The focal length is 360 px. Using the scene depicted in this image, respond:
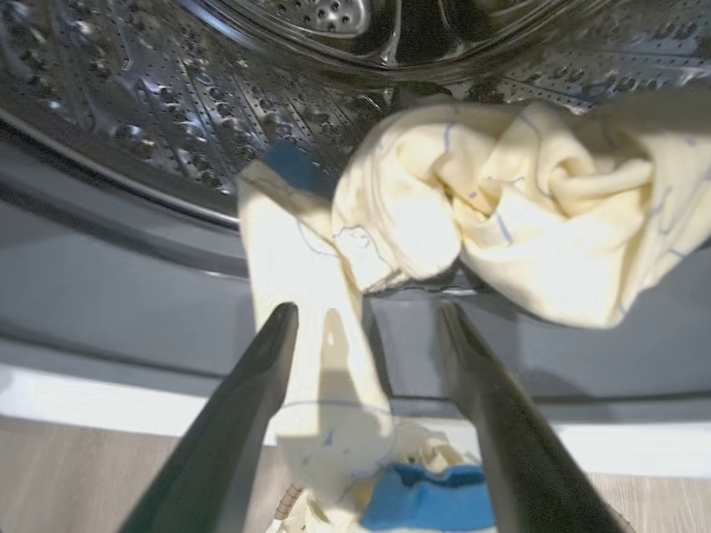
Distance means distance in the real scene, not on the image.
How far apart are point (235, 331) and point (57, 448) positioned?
61.8cm

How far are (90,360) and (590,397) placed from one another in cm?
18.9

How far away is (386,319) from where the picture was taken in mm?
171

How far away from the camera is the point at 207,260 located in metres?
0.18

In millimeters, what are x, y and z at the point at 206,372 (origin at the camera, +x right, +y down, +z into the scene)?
(-67, 48, 167)

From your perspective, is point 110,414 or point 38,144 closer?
point 38,144

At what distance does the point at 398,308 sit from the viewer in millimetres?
171

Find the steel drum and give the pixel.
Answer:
(141, 112)

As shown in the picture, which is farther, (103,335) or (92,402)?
(92,402)

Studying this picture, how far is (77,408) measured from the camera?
0.646 feet

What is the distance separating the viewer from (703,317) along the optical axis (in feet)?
0.32

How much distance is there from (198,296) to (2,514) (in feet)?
2.27

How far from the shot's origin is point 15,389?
186 millimetres

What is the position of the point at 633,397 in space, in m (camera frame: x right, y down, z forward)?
(0.086, 0.041, 0.107)

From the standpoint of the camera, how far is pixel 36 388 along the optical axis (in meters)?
0.19

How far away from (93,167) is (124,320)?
0.231 ft

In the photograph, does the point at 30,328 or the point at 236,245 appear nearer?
the point at 30,328

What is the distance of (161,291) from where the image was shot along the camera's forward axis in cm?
16.6
